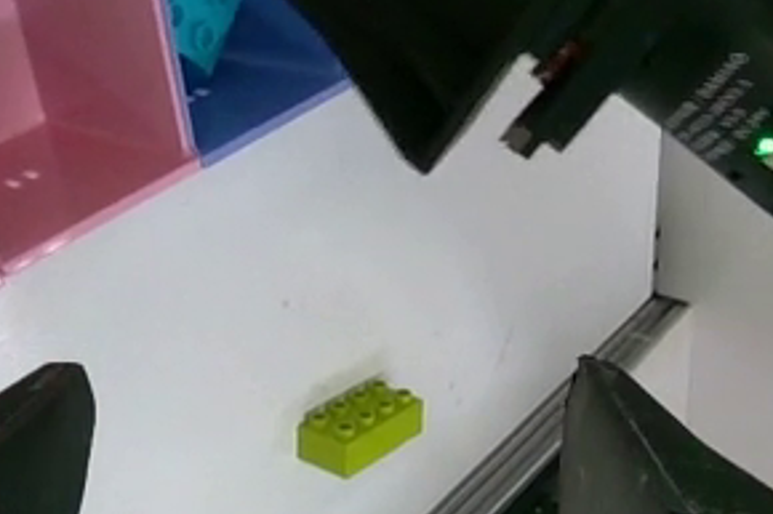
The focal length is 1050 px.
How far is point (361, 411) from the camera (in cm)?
52.9
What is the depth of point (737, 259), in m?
0.87
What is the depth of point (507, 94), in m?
0.60
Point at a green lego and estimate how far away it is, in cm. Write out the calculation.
Position in the image: (358, 427)
Endpoints: (301, 459), (416, 398)
Apparent span = √((416 − 301)² + (459 − 398)²) = 130 px
True span ≈ 6.9 cm
Distance = focal length × true span / apparent span = 1050 × 6.9 / 130 = 55.7 cm
